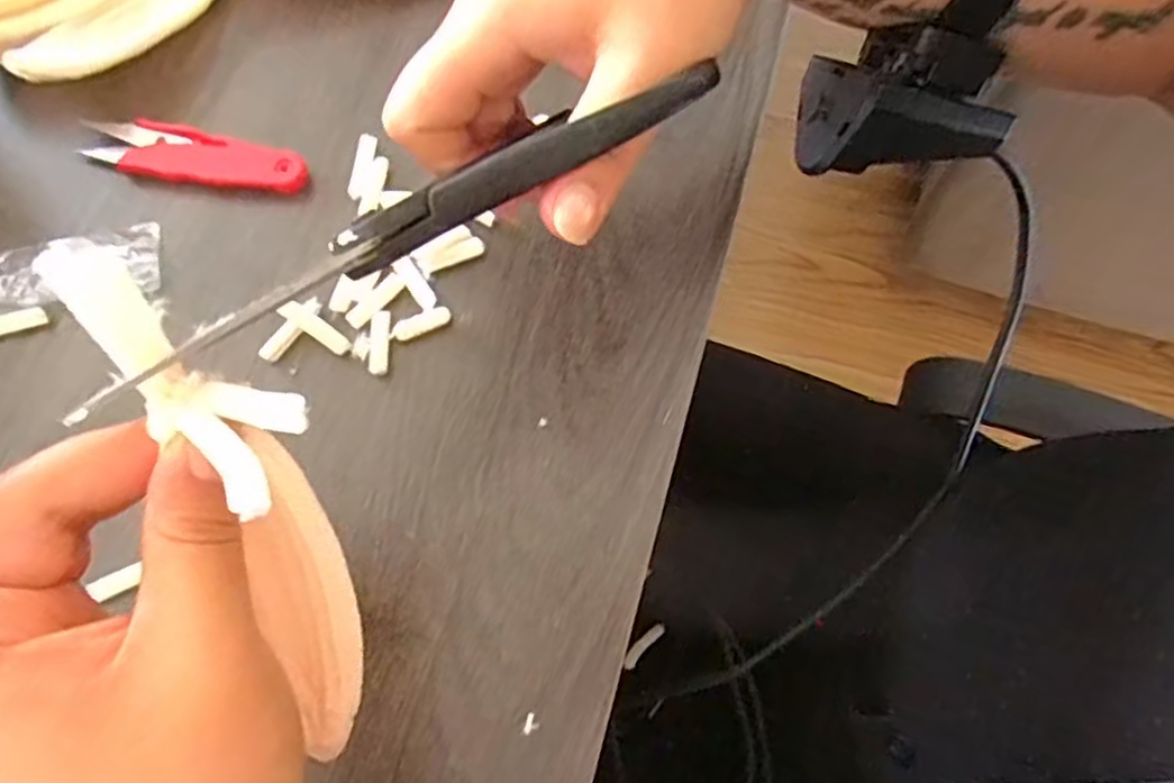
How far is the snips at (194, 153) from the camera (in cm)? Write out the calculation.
Endpoints: (83, 142), (309, 182)
True span ≈ 10.1 cm
Apparent span = √((309 - 83)² + (182 - 142)²) = 230 px
Focal length ≈ 780 px
Distance from the camera = focal length × true span / apparent span = 780 × 10.1 / 230 = 34.3 cm
